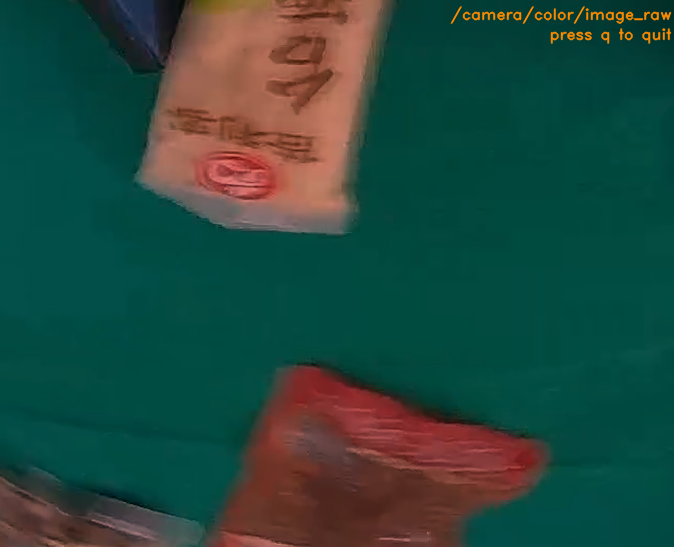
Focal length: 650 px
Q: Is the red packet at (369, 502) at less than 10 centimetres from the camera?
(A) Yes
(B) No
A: B
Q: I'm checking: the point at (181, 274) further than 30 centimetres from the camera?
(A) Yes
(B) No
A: B
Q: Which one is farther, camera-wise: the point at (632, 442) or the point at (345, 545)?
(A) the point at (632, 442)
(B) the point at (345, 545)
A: B
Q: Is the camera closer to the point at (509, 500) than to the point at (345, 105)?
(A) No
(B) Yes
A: A
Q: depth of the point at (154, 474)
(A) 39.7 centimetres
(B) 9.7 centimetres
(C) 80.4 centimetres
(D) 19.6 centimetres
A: D
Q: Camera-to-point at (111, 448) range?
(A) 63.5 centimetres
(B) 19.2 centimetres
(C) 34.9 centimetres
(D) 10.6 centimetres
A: B
